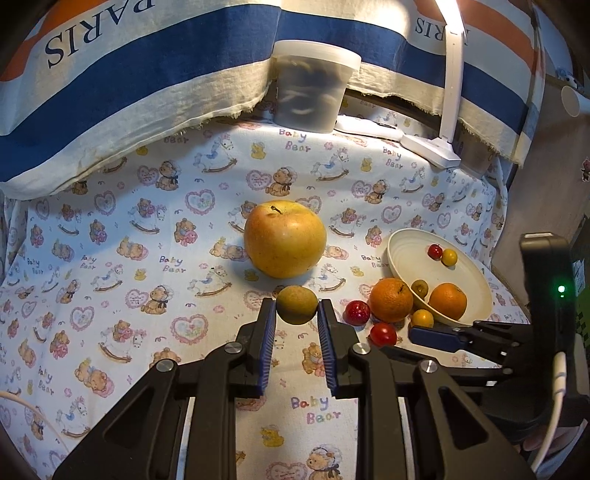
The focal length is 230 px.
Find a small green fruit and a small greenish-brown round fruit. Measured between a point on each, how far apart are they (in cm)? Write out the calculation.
Small green fruit: pixel (419, 287), depth: about 24.2 cm
Small greenish-brown round fruit: pixel (297, 305), depth: about 12.0 cm
Gap across the image: about 15.2 cm
Depth gap = 24.2 - 12.0 = 12.2 cm
Straight-line distance = sqrt(gap across the image^2 + depth gap^2) = sqrt(15.2^2 + 12.2^2) = 19.5 cm
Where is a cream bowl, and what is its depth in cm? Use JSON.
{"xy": [479, 292], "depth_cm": 26.4}
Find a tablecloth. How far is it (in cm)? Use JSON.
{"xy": [111, 236], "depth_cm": 22.6}
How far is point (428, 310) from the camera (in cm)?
21.3
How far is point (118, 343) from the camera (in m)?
0.148
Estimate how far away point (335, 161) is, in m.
0.249
